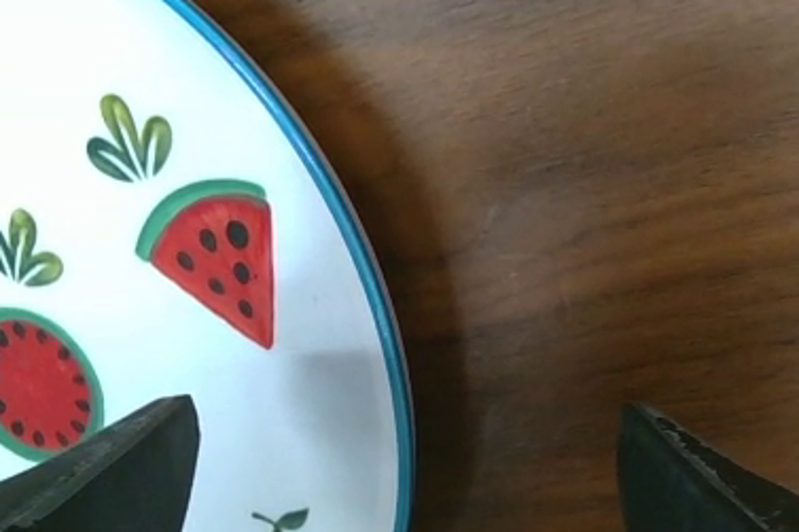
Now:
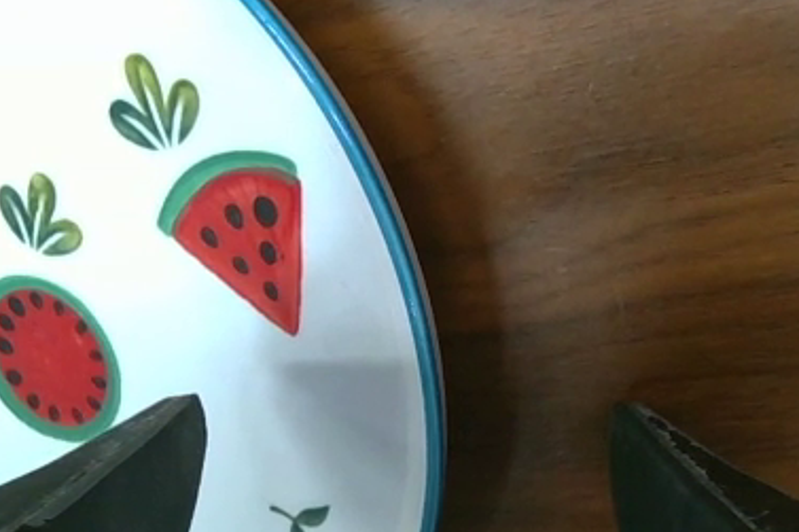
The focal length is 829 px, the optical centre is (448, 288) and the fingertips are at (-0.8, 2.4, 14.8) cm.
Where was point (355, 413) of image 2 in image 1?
[330, 418]
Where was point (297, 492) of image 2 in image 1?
[278, 498]
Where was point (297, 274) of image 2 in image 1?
[270, 291]
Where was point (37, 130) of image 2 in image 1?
[16, 167]
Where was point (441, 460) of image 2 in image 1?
[412, 457]
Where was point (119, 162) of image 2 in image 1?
[97, 194]
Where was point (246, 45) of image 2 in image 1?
[213, 81]
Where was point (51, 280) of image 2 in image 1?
[34, 310]
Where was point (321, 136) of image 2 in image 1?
[285, 160]
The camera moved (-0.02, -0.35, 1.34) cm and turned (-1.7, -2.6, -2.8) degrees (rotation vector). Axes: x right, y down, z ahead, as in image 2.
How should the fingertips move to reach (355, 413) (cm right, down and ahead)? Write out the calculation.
Same point in image 1: (330, 418)
Lens distortion: small
With the camera's turn undone = (330, 418) rotated by (1.7, 2.6, 2.8) degrees = (363, 387)
Disparity in y = 387 - 413 = -26 px
Pixels from centre = 387 - 288 = 99 px
Depth = (focal length * move down - pixels from centre * move ahead) / disparity = (829 * (-0.35) - 99 * 1.34) / (-26) = (-290.15 - 132.66) / (-26) = -422.81 / (-26) = 16.3 cm
Right of the camera = (x - centre x) * depth / focal length = (355 - 448) * 16.3 / 829 = -1.8 cm
Down from the camera = (y - centre y) * depth / focal length = (413 - 288) * 16.3 / 829 = 2.5 cm
Offset = (right, down, depth) - fingertips = (-1.8, 2.5, 16.3) - (-0.8, 2.4, 14.8) = (-1.0, 0.1, 1.5) cm
Between the fingers? maybe
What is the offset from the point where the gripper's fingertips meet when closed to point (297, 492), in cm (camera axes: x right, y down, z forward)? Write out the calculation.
Same point in image 1: (278, 498)
Lens distortion: small
With the camera's turn undone = (278, 498) rotated by (1.7, 2.6, 2.8) degrees = (309, 463)
Disparity in y = 463 - 492 = -29 px
Pixels from centre = 463 - 288 = 175 px
Depth = (focal length * move down - pixels from centre * move ahead) / disparity = (829 * (-0.35) - 175 * 1.34) / (-29) = (-290.15 - 234.5) / (-29) = -524.65 / (-29) = 18.1 cm
Right of the camera = (x - centre x) * depth / focal length = (297 - 448) * 18.1 / 829 = -3.3 cm
Down from the camera = (y - centre y) * depth / focal length = (492 - 288) * 18.1 / 829 = 4.5 cm
Offset = (right, down, depth) - fingertips = (-3.3, 4.5, 18.1) - (-0.8, 2.4, 14.8) = (-2.5, 2.1, 3.3) cm
Between the fingers? no
